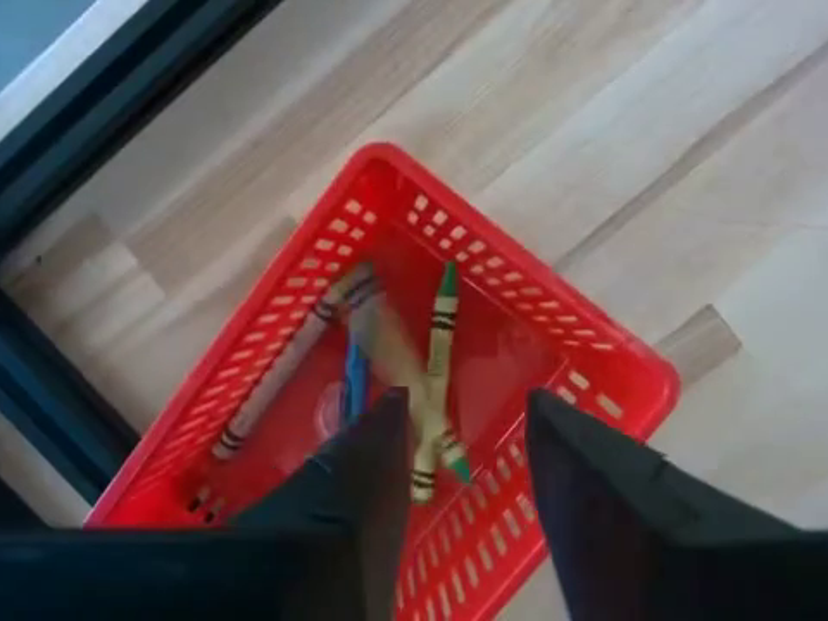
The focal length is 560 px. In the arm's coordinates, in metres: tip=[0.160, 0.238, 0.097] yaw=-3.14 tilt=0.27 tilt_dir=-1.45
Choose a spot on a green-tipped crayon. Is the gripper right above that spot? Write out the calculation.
Green-tipped crayon: at (435, 375)
Where the gripper would land: (456, 346)
Offset right in the image: about -0.008 m
Offset up in the image: about -0.011 m
Image right, in the arm's axes = (cos(yaw), sin(yaw)) = (cos(-3.14), sin(-3.14)) = (-1.000, -0.002)
Image up, in the arm's axes = (-sin(yaw), cos(yaw)) = (0.002, -1.000)
Move = offset right * image right + offset up * image up = -0.008 * (-1.000, -0.002) + (-0.011) * (0.002, -1.000) = (0.008, 0.011) m
New position = tip + move = (0.160, 0.238) + (0.008, 0.011) = (0.168, 0.249) m
Distance to move = sqrt(0.008^2 + 0.011^2) = 0.014 m
Lined up (within 0.02 m)? 0.014 < 0.02, so yes
